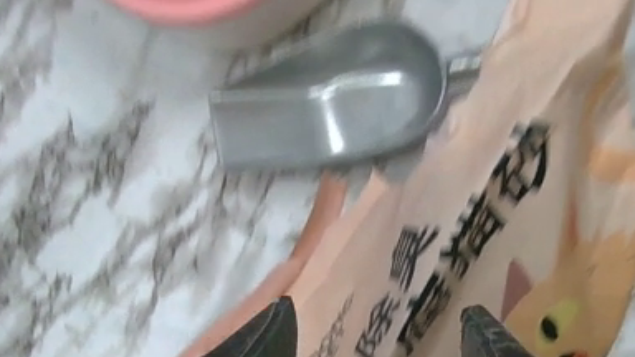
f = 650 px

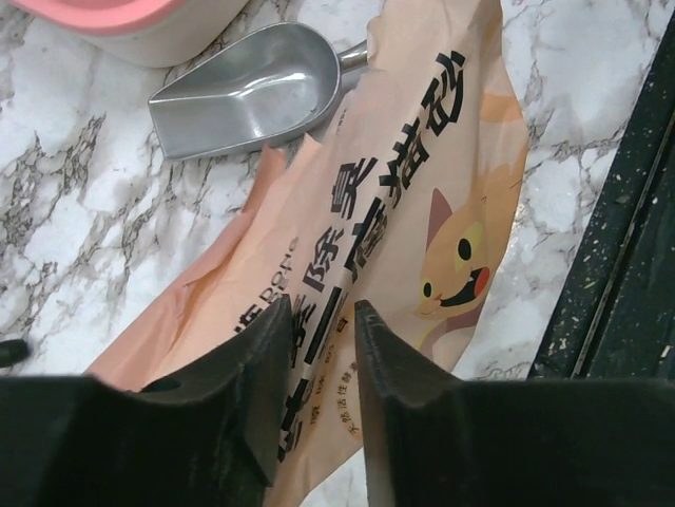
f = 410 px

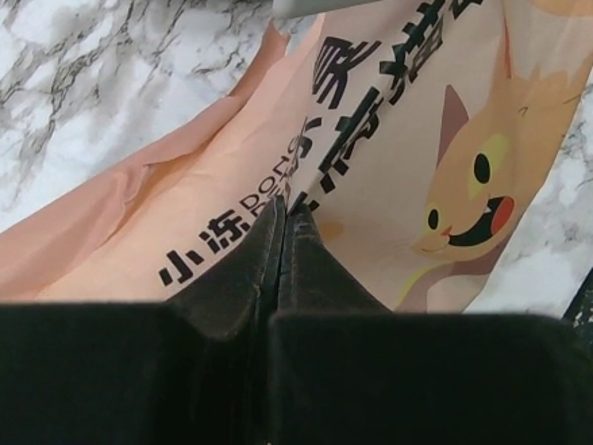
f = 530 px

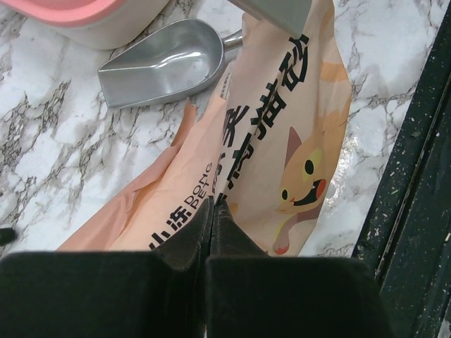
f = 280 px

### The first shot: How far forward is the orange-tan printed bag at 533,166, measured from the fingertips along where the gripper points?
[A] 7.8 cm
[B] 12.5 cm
A

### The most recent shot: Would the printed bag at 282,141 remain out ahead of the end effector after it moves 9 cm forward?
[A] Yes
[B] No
B

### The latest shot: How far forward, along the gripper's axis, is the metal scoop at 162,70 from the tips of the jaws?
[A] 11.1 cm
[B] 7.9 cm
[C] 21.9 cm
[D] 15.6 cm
C

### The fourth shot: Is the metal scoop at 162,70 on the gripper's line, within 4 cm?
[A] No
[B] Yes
A

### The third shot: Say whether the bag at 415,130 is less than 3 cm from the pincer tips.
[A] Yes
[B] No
B

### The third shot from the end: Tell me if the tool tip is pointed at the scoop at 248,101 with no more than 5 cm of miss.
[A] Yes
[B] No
B

